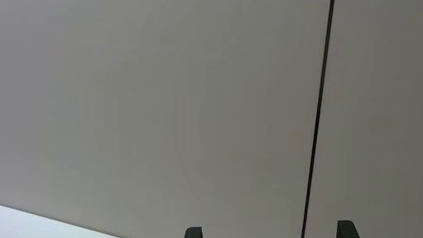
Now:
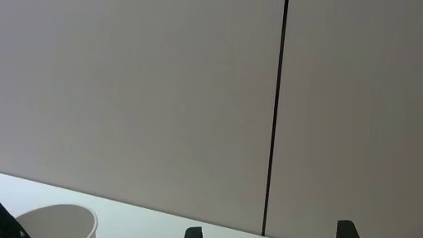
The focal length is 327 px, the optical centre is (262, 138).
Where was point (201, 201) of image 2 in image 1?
out of view
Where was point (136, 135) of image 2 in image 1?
[165, 177]
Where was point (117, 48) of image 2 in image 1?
[148, 90]
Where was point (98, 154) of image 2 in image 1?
[125, 195]
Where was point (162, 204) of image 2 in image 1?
out of view
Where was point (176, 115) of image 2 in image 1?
[207, 157]
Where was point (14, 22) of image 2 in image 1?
[48, 65]
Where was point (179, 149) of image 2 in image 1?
[208, 192]
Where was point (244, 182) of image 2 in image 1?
[277, 227]
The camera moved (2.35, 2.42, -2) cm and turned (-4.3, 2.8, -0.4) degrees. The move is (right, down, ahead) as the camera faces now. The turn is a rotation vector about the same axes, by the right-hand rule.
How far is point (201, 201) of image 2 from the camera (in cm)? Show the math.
Same point in image 1: out of view, so can't triangulate
Depth by eye ≈ 49.8 cm
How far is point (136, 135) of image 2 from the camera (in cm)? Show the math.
Same point in image 1: (165, 177)
Lens distortion: small
Corrected for the turn = (165, 177) rotated by (4.3, -2.8, 0.4) degrees = (148, 152)
Parallax in y = 152 − 135 = 17 px
Pixels from centre = 152 − 138 = 14 px
Depth = (focal length × move down − pixels from centre × move ahead) ÷ parallax = (327 × 2.42 − 14 × (-2)) ÷ 17 = (791.34 − (-28)) ÷ 17 = 819.34 ÷ 17 = 48.2 cm
